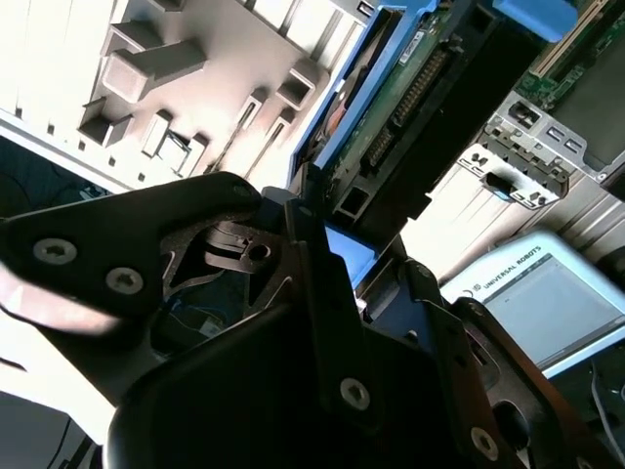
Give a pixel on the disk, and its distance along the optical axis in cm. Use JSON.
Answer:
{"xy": [410, 107], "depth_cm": 11.5}

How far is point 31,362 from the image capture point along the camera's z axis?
6.9 centimetres

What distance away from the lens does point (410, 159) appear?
118mm

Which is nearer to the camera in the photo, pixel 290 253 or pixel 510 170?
pixel 290 253

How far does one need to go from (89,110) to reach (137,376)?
1.435 ft

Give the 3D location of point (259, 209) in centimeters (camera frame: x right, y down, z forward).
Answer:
(-1.5, -0.7, 11.5)

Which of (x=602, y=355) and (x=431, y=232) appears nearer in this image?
(x=431, y=232)

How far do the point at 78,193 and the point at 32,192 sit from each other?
0.195m

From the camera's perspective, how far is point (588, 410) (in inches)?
72.19

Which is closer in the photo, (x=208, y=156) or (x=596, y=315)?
(x=208, y=156)

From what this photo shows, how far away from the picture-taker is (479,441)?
0.074 metres

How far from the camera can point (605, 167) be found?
25.7cm

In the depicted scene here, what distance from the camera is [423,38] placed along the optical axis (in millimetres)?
120

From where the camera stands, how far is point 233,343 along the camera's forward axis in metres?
0.073

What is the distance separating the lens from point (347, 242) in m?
0.130

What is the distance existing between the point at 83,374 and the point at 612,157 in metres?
0.320

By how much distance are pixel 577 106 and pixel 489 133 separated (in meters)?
0.132

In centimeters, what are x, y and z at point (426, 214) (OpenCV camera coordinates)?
(14.2, -2.2, 47.7)
